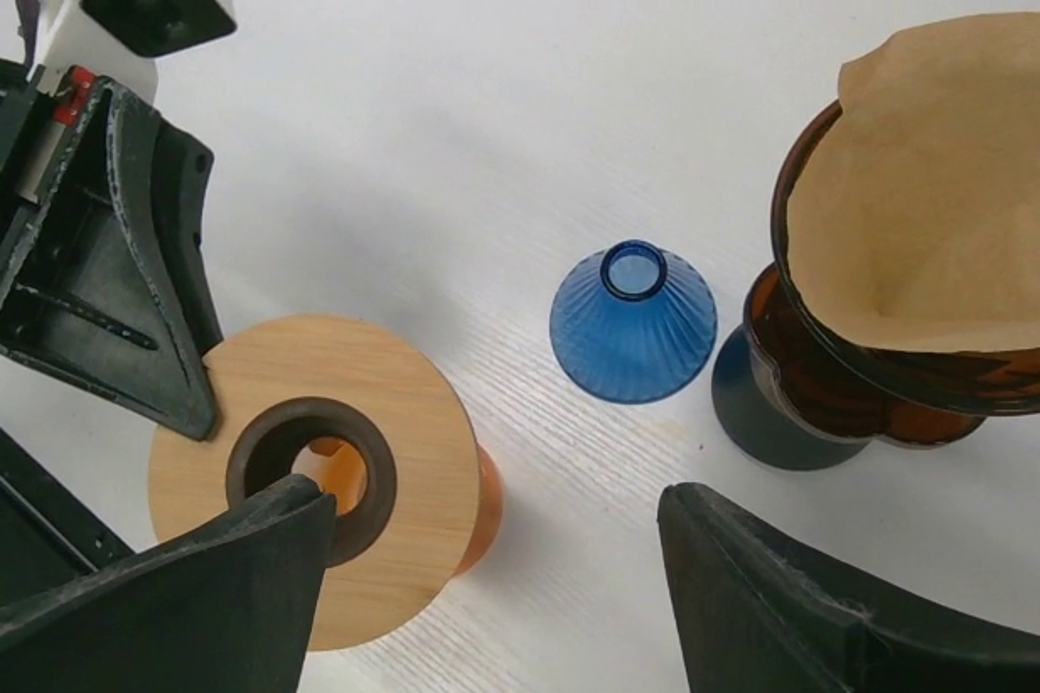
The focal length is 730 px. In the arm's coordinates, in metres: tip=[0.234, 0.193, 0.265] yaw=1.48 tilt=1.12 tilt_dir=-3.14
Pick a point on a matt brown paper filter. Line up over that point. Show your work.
Matt brown paper filter: pixel (1010, 193)
Where the gripper would land: (585, 545)
Gap right in the picture ~ 0.142 m
Gap up in the picture ~ 0.095 m
Picture right, in the arm's axes = (cos(yaw), sin(yaw)) = (cos(1.48), sin(1.48)) = (0.091, 0.996)
Picture up, in the arm's axes = (-sin(yaw), cos(yaw)) = (-0.996, 0.091)
Move = gap right * picture right + gap up * picture up = 0.142 * (0.091, 0.996) + 0.095 * (-0.996, 0.091) = (-0.082, 0.150) m
Goal = tip + move = (0.234, 0.193) + (-0.082, 0.150) = (0.152, 0.343) m
Distance to move = sqrt((-0.082)**2 + 0.150**2) = 0.171 m
Already lined up (within 0.02 m)? 0.171 >= 0.02, so no
